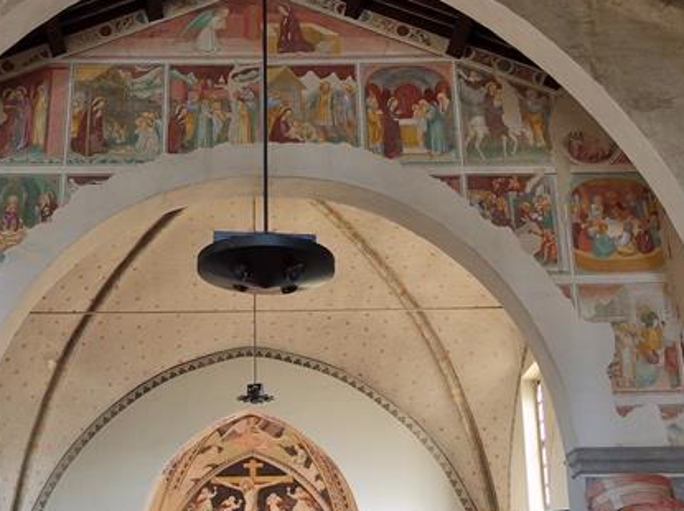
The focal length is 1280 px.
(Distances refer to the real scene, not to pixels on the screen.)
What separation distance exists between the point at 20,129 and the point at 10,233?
45.5 inches

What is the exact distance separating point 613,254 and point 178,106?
4.69m

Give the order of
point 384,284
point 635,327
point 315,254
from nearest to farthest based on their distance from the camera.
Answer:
1. point 315,254
2. point 635,327
3. point 384,284

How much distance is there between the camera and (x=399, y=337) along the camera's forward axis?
62.8ft

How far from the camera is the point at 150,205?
13.0 m

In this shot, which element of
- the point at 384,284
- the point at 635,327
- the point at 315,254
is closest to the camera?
the point at 315,254

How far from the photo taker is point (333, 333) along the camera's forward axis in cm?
1948

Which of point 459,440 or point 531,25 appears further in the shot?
point 459,440

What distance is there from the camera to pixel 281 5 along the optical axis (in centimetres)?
1368

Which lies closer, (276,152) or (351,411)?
(276,152)

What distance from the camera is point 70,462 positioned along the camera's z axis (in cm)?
1928

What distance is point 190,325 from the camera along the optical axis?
19.3 meters

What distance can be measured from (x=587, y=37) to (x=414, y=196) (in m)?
2.37

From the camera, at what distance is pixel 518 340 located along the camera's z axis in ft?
61.4

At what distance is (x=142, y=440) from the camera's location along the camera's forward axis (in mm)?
19477

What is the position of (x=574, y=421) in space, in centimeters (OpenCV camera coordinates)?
(222, 159, 1241)

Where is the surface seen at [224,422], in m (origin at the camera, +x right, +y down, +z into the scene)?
(-1.87, 2.66, 20.28)

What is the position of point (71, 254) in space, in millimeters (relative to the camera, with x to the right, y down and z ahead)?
(-2753, -9, 12886)

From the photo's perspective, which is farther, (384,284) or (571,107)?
(384,284)

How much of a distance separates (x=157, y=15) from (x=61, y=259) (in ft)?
9.26

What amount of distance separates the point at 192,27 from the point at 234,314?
672 centimetres

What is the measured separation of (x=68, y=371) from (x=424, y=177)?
7.92 metres

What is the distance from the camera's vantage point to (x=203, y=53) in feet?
44.0
